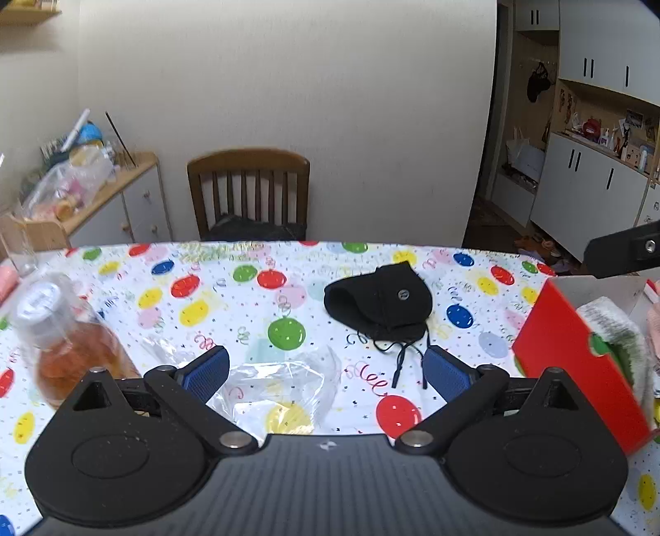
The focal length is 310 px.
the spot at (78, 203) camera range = 57.3 cm
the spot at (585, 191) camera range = 152.0 cm
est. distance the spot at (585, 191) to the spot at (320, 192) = 187.3 cm
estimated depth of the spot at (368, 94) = 94.5 cm
